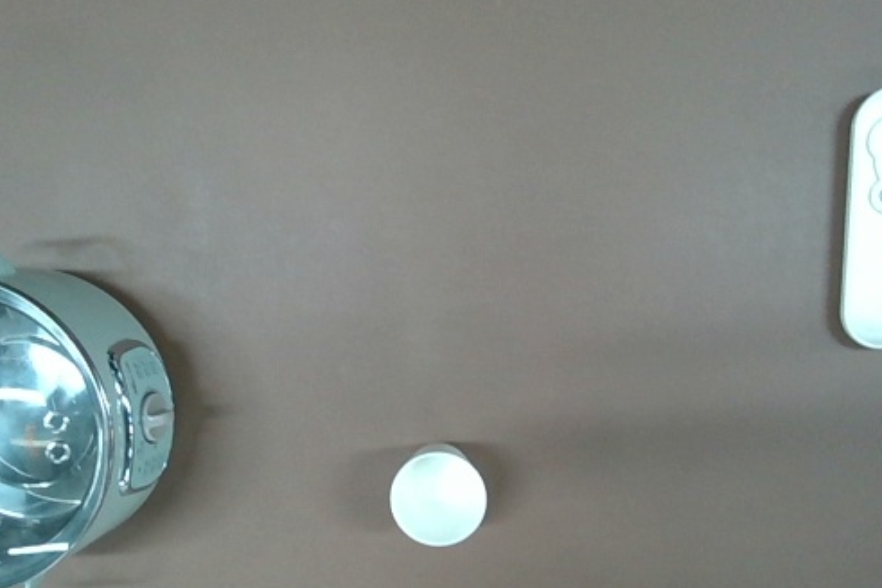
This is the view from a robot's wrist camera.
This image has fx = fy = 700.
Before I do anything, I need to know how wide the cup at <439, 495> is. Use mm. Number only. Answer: 78
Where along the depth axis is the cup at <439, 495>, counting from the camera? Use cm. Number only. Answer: 54.8
